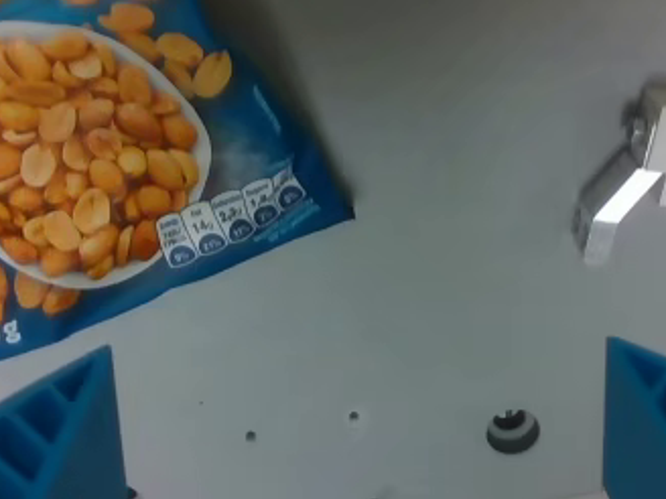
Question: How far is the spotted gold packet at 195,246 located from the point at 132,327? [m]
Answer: There isn't a spotted gold packet in this view.

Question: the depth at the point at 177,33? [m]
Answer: 0.329 m

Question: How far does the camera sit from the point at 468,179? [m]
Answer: 0.382 m

